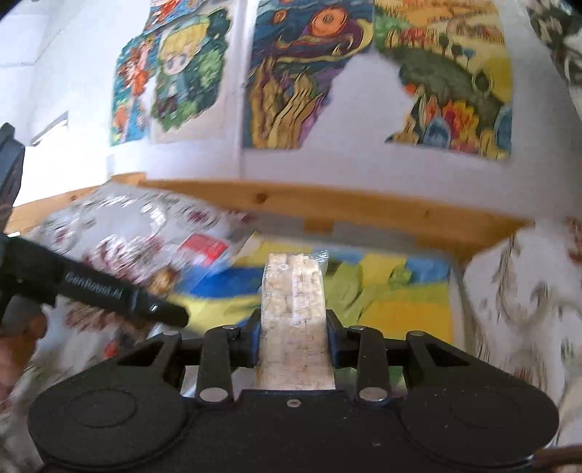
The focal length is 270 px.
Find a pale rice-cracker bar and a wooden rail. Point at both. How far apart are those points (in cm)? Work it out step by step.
Pale rice-cracker bar: at (294, 306), depth ~ 13.2 cm
Wooden rail: at (327, 207), depth ~ 44.8 cm
Offset across the image ~ 11.3 cm
Depth offset = 44.8 - 13.2 = 31.6 cm
Total distance = sqrt(offset across the image**2 + depth offset**2) = sqrt(11.3**2 + 31.6**2) = 33.6 cm
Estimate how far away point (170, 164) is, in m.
0.635
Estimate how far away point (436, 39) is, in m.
0.329
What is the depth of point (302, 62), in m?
0.441
